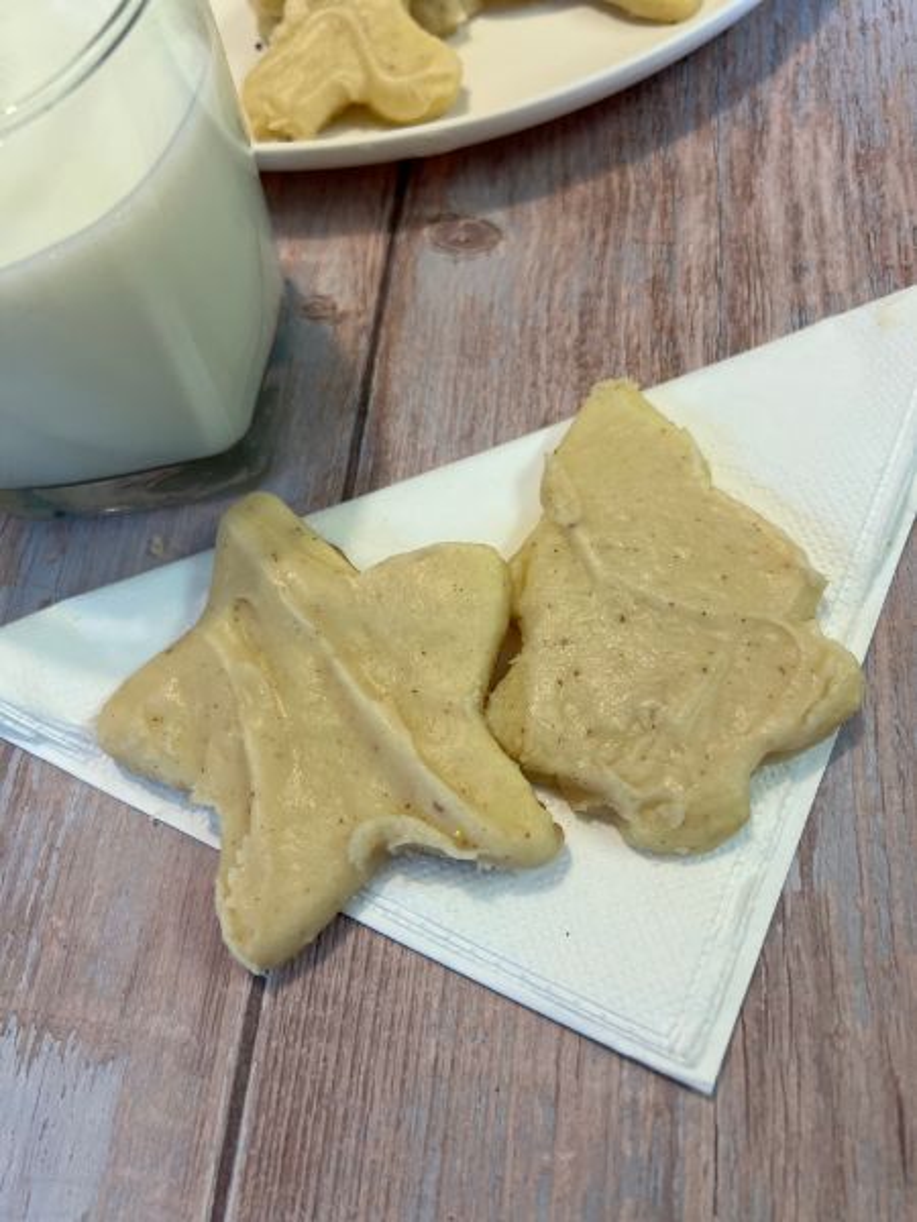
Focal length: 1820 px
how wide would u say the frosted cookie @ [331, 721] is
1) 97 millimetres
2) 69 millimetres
2
